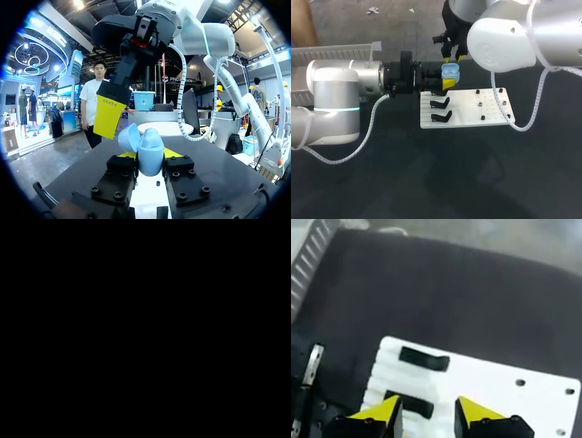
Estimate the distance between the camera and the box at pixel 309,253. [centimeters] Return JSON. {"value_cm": 32.4}
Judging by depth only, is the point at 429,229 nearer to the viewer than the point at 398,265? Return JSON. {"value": false}
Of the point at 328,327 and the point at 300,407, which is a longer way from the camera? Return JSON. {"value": "point at 328,327"}
